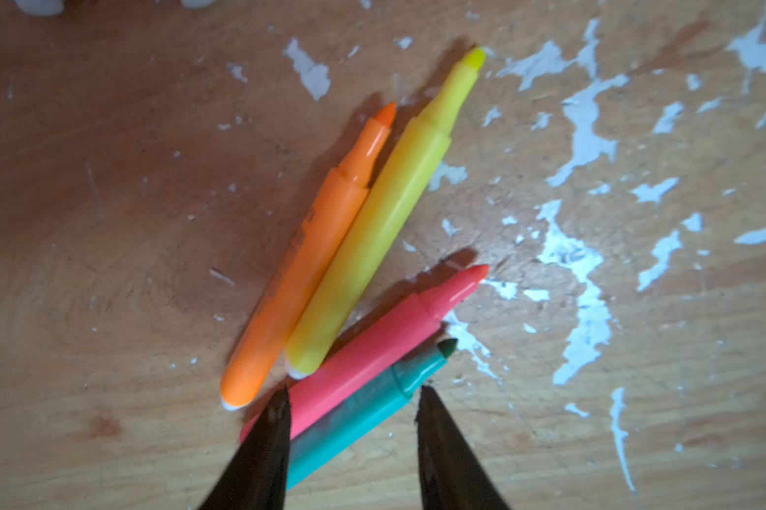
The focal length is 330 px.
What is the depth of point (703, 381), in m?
0.129
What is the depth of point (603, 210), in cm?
11.7
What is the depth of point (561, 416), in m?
0.137
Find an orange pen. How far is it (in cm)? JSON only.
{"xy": [343, 191], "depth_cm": 11.0}
